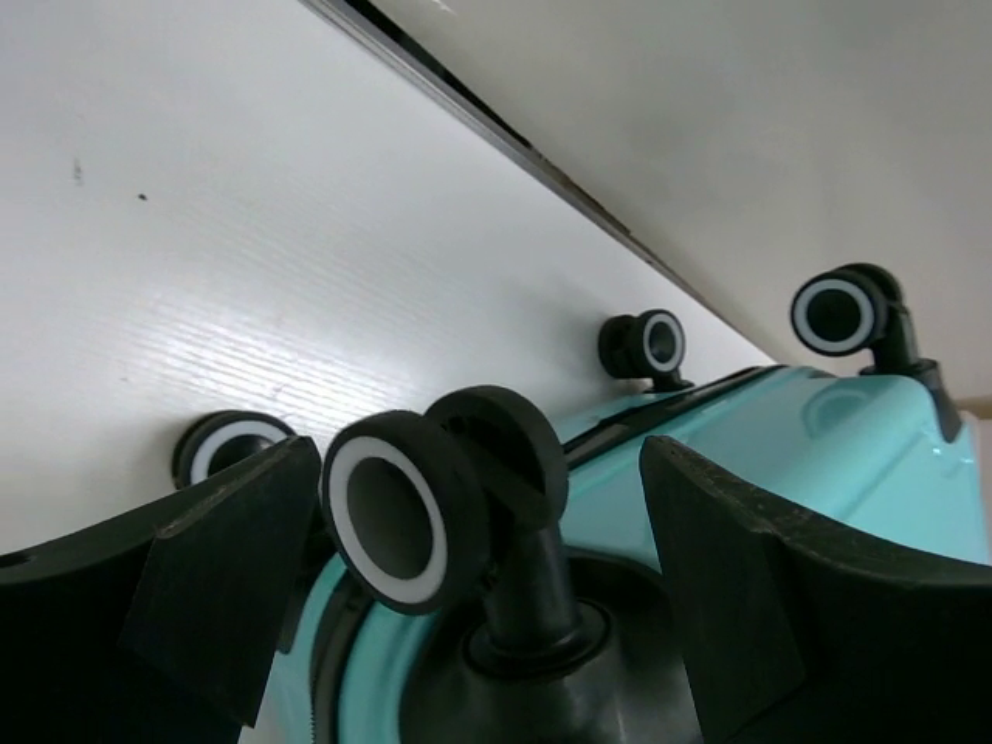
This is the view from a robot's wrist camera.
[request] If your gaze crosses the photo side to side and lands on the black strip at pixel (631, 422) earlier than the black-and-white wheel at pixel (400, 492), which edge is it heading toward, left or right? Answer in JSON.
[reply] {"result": "left"}
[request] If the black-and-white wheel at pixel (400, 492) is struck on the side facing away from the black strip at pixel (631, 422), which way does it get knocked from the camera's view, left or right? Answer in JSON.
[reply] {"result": "right"}
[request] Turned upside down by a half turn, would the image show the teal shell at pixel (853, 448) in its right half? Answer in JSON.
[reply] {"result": "no"}
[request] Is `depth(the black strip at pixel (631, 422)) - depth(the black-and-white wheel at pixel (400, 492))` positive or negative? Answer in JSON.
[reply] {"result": "positive"}
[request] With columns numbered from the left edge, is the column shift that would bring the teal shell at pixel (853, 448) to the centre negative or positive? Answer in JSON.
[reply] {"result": "negative"}
